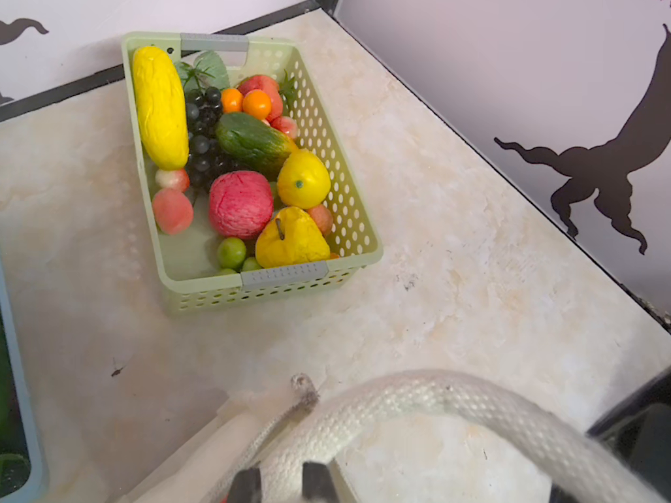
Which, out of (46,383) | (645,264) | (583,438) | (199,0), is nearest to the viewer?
(583,438)

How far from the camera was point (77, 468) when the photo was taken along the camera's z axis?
31.6cm

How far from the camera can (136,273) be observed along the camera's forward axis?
1.331ft

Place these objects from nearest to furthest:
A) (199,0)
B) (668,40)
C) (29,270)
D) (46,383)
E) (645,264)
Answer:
1. (46,383)
2. (29,270)
3. (668,40)
4. (199,0)
5. (645,264)

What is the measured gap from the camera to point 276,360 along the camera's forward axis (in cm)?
42.0

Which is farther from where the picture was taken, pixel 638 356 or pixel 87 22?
pixel 638 356

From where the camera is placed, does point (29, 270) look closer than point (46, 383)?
No

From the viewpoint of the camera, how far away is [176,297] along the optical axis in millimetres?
353

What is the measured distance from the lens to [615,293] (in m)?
0.64

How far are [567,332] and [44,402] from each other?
22.44 inches

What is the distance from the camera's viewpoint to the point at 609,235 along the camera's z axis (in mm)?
706

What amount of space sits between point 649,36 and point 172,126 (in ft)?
1.83

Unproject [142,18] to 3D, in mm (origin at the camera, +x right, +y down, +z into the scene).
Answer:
(-256, -286, 540)

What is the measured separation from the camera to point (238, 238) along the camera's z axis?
43.4 centimetres

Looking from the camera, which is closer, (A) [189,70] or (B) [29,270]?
(B) [29,270]

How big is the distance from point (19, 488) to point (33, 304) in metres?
0.17

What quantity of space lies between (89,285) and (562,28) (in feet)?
2.11

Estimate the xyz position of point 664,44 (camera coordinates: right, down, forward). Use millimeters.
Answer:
(372, -223, 562)

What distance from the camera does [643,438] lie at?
0.13 metres

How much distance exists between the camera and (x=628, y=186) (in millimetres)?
658

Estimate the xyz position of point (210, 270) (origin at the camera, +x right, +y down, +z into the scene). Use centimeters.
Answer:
(-13.0, 1.7, 43.4)

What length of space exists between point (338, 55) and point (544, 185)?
0.37 metres

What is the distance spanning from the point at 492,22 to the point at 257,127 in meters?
0.41
